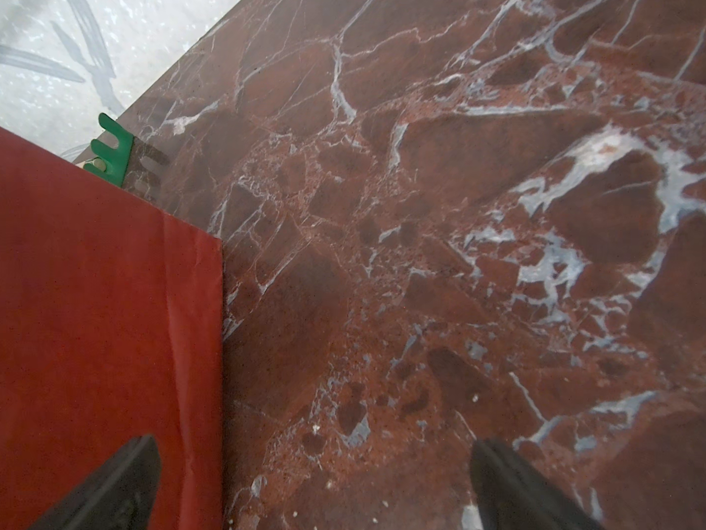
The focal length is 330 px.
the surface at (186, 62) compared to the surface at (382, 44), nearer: surface at (382, 44)
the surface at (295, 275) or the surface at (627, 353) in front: surface at (627, 353)
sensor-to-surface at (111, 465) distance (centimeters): 7
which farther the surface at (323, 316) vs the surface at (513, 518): surface at (323, 316)
